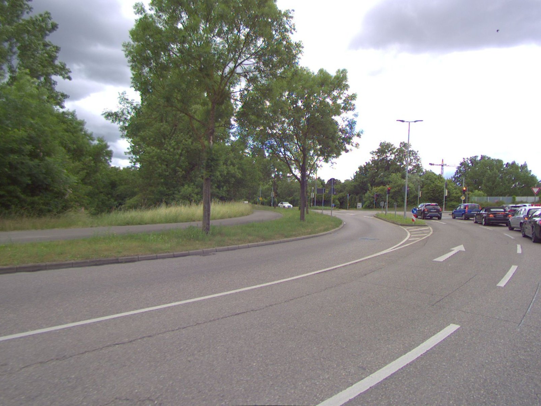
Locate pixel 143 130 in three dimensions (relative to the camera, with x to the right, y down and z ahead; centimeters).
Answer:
(-459, -252, 1206)

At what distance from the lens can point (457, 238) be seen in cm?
1446

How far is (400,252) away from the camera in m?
10.2

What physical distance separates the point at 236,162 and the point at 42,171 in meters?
29.1

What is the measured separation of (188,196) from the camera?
41262 millimetres

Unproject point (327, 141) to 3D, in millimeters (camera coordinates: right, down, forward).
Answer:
(3312, -3466, 19443)

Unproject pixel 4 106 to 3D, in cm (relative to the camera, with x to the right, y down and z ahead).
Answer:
(-1075, -374, 1354)

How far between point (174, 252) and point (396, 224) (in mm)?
18013

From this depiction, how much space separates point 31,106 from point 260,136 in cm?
1194

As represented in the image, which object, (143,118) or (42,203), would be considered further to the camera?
(42,203)

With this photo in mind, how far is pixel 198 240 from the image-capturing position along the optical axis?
36.1ft

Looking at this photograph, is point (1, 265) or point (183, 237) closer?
point (1, 265)

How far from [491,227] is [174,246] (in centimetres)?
2015

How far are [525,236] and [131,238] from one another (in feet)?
57.1

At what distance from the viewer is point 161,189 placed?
1549 inches

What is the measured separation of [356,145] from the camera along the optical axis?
22036mm

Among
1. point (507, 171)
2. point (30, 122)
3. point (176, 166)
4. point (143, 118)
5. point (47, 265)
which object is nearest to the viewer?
point (47, 265)

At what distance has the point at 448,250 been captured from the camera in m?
10.8

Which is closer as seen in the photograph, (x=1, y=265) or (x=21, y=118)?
(x=1, y=265)

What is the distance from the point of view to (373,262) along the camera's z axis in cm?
879

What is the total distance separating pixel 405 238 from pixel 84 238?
40.4 feet

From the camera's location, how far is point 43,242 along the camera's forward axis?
8863 millimetres

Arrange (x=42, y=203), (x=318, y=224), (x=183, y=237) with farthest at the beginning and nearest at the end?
(x=318, y=224) → (x=42, y=203) → (x=183, y=237)
